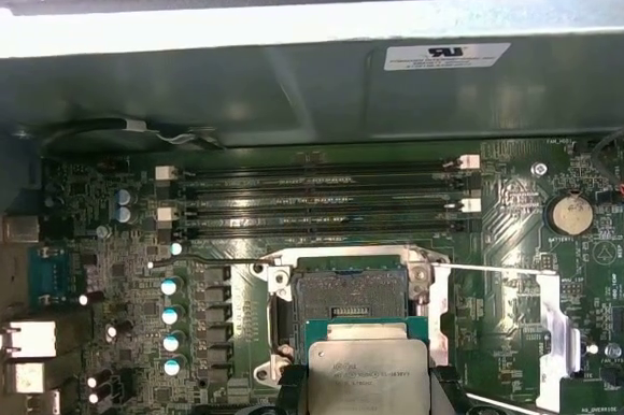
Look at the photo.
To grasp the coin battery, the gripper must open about 2 cm.
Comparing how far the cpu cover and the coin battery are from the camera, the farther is the coin battery.
